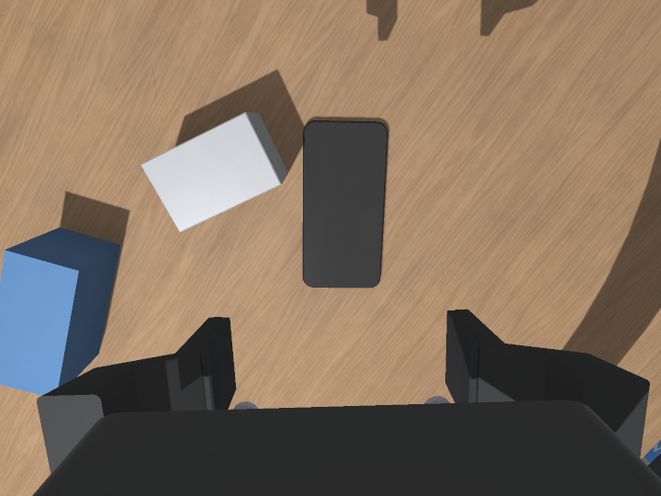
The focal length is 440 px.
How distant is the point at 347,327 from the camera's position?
1.405 feet

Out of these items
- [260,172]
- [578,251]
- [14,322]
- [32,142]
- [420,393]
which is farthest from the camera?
[420,393]

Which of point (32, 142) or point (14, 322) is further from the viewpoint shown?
point (32, 142)

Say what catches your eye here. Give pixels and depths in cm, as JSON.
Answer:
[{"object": "box", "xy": [216, 170], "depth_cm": 31.6}, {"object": "block", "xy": [53, 308], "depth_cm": 34.0}, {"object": "phone", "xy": [343, 202], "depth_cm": 38.6}]

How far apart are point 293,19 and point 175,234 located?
0.678 ft

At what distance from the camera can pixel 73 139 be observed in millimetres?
375

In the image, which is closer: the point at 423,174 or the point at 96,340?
the point at 423,174

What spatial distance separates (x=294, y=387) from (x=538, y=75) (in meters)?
0.359

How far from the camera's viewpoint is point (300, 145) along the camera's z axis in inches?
14.97

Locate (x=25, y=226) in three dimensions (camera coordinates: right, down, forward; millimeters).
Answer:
(-271, -19, 395)

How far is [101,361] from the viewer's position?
43.3 cm

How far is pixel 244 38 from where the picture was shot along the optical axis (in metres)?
0.356

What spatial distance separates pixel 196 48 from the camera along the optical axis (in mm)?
358

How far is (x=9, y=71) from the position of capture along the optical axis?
0.360 metres

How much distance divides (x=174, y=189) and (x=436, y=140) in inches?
8.56

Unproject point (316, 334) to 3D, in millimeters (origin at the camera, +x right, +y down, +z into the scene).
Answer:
(-14, 84, 430)

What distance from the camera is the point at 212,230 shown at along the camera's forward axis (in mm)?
399

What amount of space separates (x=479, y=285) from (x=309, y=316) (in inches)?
6.42
